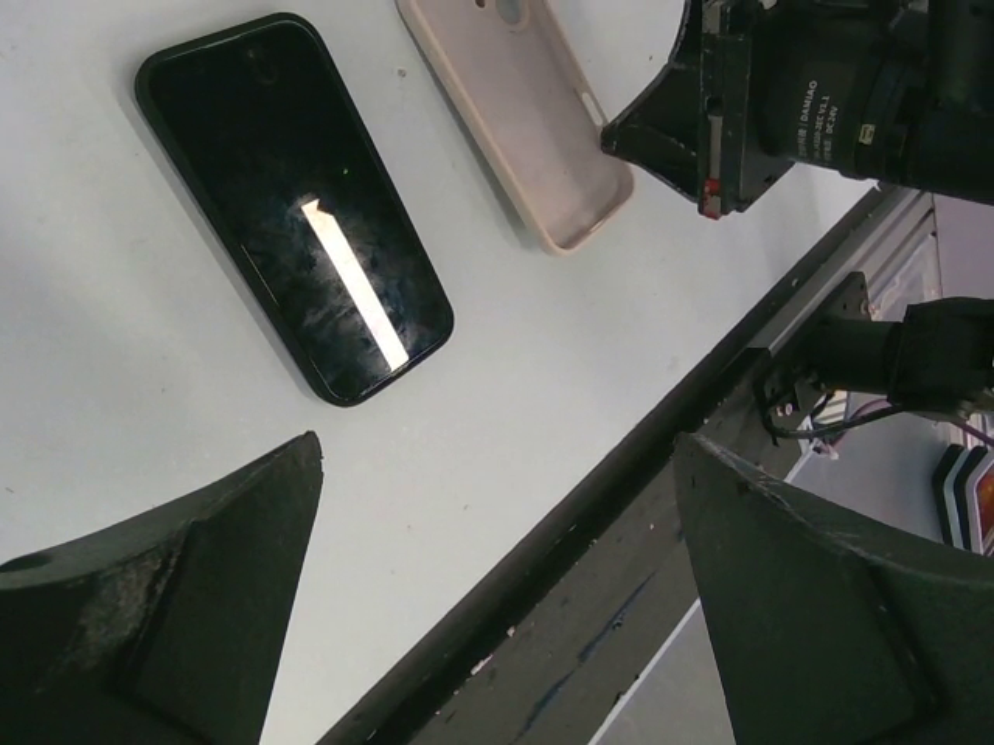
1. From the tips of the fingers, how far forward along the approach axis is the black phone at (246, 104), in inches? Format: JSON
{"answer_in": 5.7}
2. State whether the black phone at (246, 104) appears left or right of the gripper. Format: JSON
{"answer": "left"}
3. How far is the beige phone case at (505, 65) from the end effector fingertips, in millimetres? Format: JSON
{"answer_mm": 239}
